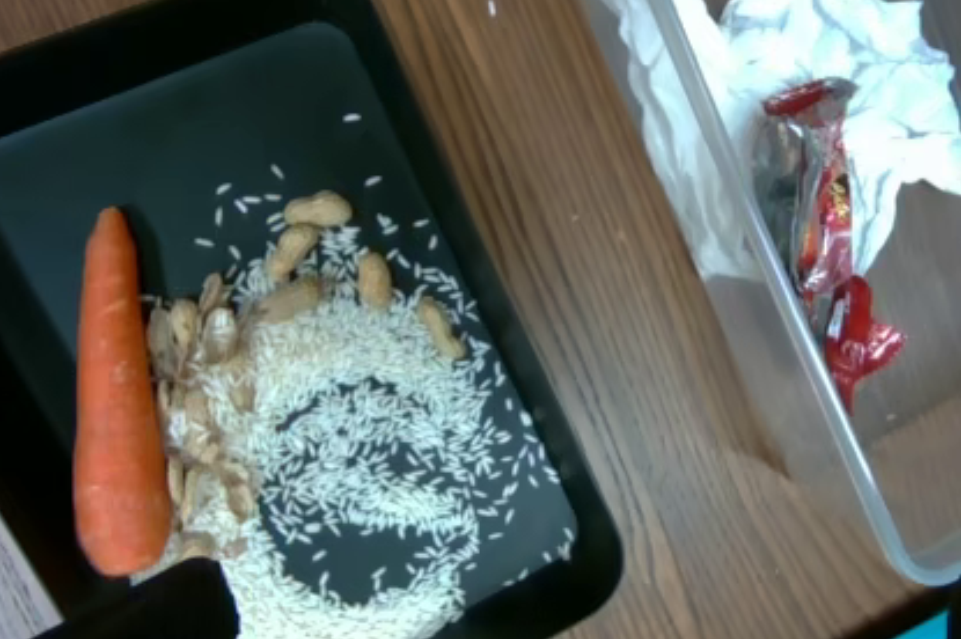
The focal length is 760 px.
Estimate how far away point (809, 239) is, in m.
0.29
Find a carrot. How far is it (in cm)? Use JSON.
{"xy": [123, 508], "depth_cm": 26.8}
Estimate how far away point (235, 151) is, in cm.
29.4
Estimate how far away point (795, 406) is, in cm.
32.0
